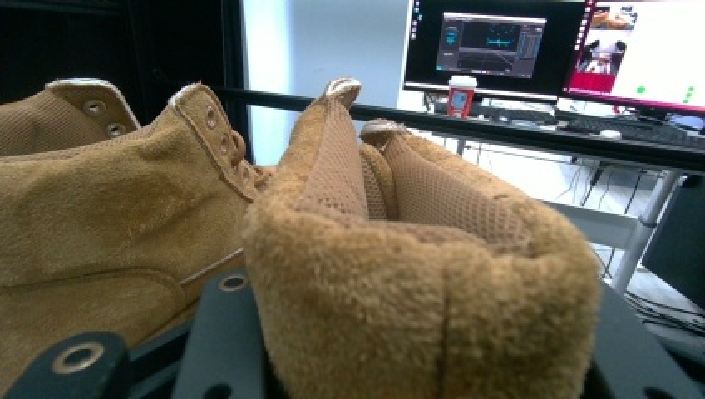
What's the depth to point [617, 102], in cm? Around 128.1 cm.
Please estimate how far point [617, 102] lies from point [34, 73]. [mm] That's roughly 1866 mm.
